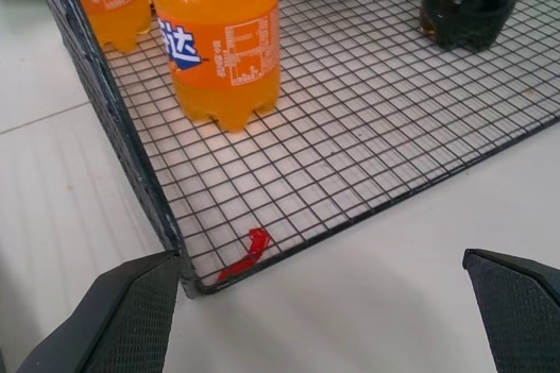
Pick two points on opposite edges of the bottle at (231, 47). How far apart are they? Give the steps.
Actual size ≈ 5.6 cm
Endpoints: (166, 47), (278, 47)
Size in the image = 278 − 166 = 112 px
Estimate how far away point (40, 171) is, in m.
0.23
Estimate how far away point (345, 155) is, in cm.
22.9
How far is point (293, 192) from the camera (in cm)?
21.4
